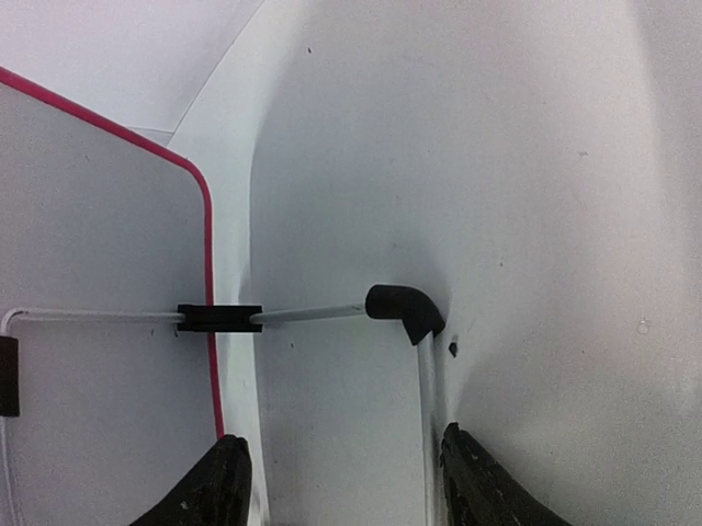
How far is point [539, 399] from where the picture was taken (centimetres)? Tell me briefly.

The camera is separated from point [539, 399] by 7.5 cm.

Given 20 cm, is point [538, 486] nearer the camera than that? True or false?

True.

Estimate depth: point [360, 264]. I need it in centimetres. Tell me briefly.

The z-distance from the camera to point [360, 264] is 13.2 cm.

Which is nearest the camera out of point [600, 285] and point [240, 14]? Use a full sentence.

Of point [600, 285] and point [240, 14], the camera is closer to point [600, 285].

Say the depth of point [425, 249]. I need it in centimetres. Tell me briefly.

The camera depth at point [425, 249] is 10.7 cm.

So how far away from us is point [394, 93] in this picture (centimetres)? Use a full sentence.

From where the picture was taken, point [394, 93] is about 12.0 cm away.

